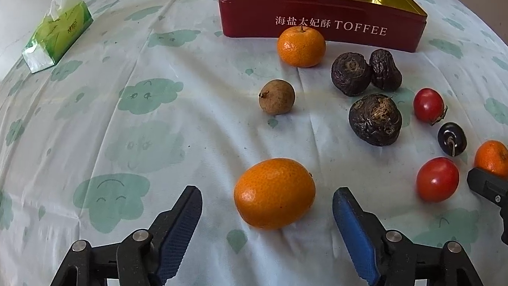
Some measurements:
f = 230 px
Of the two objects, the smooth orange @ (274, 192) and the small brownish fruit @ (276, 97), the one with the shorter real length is the small brownish fruit.
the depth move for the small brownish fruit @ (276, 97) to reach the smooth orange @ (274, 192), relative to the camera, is closer
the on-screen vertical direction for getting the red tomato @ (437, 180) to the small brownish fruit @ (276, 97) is up
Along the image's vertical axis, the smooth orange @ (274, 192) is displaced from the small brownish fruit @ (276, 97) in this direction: down.
